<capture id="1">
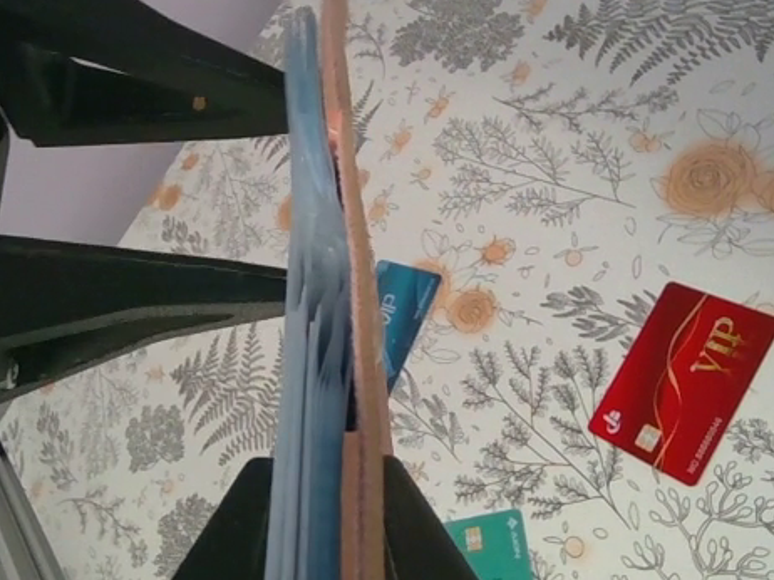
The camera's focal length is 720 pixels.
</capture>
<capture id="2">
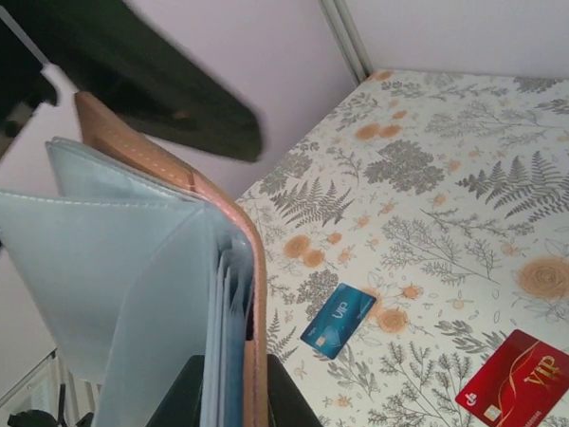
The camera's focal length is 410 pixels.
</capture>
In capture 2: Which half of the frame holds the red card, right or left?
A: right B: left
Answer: A: right
